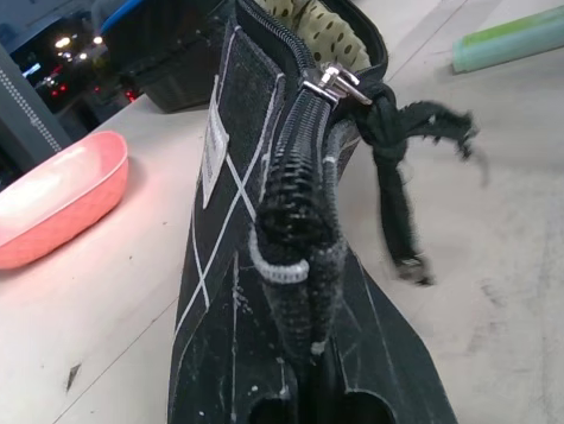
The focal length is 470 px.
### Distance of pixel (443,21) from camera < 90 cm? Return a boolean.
true

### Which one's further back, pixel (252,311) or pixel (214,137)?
pixel (214,137)

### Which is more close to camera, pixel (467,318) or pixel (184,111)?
pixel (467,318)

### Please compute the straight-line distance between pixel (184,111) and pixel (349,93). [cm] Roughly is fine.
42 cm

